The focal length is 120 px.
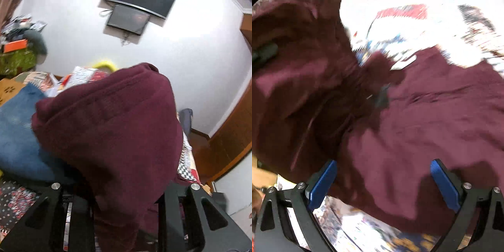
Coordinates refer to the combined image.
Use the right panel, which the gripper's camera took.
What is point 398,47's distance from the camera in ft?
0.986

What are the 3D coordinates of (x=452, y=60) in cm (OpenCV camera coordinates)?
(14.3, -12.8, 17.2)

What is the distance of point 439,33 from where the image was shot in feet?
0.876

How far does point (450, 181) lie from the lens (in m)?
0.066

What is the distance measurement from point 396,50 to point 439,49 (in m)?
0.144

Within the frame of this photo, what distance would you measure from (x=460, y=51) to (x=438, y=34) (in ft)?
0.597

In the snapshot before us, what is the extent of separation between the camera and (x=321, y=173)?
0.082 meters

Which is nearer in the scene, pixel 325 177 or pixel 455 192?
pixel 455 192

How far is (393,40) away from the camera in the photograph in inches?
14.74

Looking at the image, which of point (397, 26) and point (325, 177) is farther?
point (397, 26)

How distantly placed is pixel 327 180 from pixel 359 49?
1.660 ft

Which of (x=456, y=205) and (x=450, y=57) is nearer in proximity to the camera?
(x=456, y=205)

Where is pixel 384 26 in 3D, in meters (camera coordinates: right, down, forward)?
(0.022, -0.411, 0.364)

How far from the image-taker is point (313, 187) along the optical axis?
2.59 inches

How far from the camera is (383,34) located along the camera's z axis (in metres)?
0.370

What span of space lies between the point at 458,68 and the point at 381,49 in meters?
0.349

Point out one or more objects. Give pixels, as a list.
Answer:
- patterned bedspread [351,219]

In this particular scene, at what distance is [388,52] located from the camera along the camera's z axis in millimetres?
326
